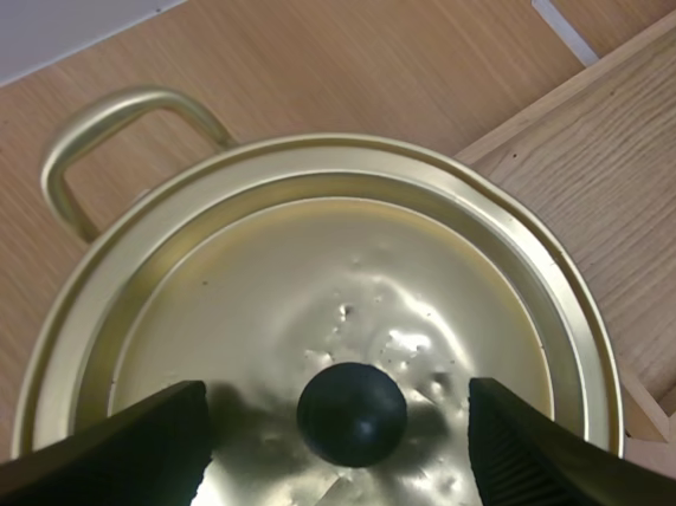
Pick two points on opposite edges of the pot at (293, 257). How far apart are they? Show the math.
True span ≈ 16.7 cm
Edge pixels: (48, 314), (617, 375)
Span in pixels = √((617 − 48)² + (375 − 314)²) = 572 px
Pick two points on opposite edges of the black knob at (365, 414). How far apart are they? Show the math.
True span ≈ 2.8 cm
Edge pixels: (297, 414), (406, 414)
Span in pixels = 406 − 297 = 109 px
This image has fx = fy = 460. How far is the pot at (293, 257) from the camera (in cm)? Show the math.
Distance from the camera = focal length × true span / span in pixels = 460 × 16.7 / 572 = 13.4 cm
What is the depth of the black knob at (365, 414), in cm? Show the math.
Distance from the camera = focal length × true span / span in pixels = 460 × 2.8 / 109 = 11.8 cm
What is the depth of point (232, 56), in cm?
22.9
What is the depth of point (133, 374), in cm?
12.9
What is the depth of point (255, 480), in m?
0.124
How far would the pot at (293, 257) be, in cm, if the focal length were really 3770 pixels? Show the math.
Distance from the camera = focal length × true span / span in pixels = 3770 × 16.7 / 572 = 110.1 cm
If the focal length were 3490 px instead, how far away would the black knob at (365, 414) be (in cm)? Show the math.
Distance from the camera = focal length × true span / span in pixels = 3490 × 2.8 / 109 = 89.7 cm
